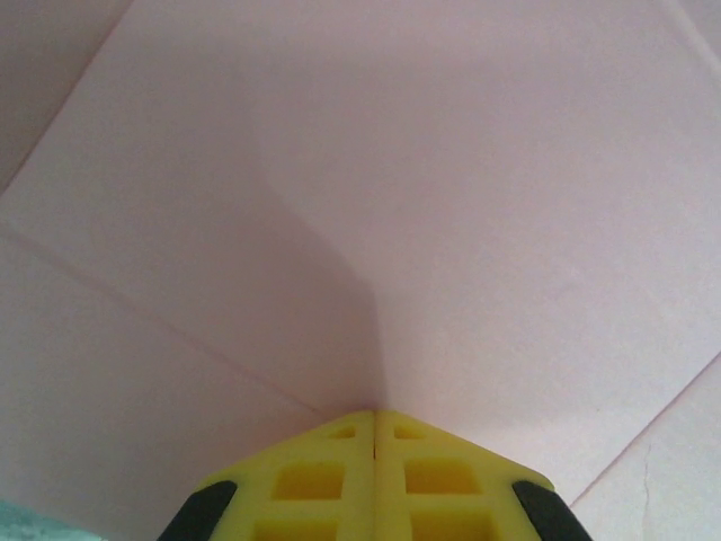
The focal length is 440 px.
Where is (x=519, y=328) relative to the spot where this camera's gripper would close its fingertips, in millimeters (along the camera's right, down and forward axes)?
(33, -22, 5)

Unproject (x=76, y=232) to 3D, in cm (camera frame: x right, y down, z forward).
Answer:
(-5.0, -0.7, 7.5)

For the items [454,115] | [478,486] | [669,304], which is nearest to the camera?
[478,486]

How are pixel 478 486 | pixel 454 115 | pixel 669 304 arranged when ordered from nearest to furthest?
pixel 478 486, pixel 454 115, pixel 669 304

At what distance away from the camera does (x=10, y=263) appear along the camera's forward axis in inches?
2.91

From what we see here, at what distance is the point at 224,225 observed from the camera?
80 mm

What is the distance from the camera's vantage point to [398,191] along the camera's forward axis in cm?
8.5

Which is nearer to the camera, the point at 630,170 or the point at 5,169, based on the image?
the point at 5,169

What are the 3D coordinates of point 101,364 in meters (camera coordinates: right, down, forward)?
(-0.049, 0.017, 0.081)

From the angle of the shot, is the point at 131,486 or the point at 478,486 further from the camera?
the point at 131,486

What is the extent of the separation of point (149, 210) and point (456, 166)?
0.188ft

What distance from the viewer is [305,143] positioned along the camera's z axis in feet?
0.261

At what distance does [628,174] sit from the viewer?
0.095 metres

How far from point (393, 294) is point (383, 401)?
2.4 cm

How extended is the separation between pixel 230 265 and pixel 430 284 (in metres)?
0.040

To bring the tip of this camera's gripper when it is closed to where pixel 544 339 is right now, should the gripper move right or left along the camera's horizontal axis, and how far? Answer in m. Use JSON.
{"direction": "right", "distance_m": 0.039}

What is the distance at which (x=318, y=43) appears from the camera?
7.6 cm

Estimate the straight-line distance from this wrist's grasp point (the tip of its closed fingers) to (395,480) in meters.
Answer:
0.029

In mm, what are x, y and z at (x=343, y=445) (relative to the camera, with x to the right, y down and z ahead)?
(-4, 29, 74)

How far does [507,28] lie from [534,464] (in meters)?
0.098

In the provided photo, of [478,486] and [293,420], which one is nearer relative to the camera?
[478,486]

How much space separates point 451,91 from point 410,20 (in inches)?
0.56

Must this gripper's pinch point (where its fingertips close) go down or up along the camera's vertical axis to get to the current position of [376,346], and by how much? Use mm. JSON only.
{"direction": "up", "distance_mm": 19}

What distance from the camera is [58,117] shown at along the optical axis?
0.231 ft

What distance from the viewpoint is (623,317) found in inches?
4.08

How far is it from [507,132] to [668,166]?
1.57 inches

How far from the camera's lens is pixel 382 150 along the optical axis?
0.083m
